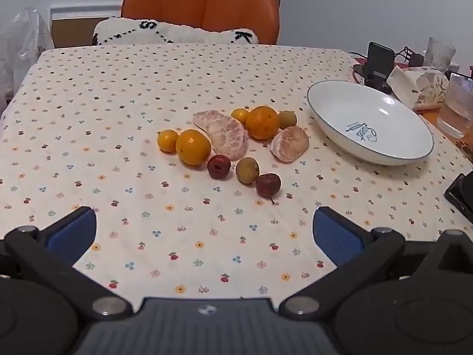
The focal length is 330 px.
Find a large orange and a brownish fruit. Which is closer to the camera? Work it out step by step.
Large orange: at (262, 122), depth ≈ 39.6 cm
Brownish fruit: at (220, 164), depth ≈ 33.9 cm
Comparison: 33.9 < 39.6
Answer: brownish fruit
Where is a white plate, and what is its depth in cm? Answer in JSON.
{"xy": [369, 124], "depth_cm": 47.4}
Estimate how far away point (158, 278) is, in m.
0.241
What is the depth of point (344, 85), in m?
0.509
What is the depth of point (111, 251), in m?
0.255
